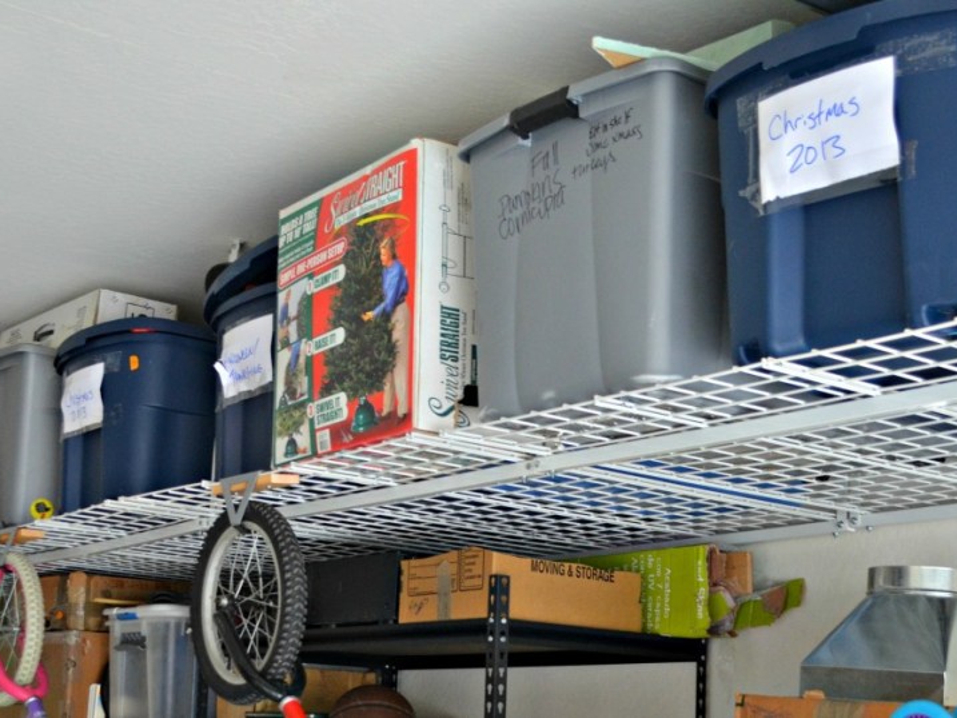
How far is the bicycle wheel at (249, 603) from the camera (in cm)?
255.5
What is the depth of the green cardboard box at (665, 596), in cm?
291.2
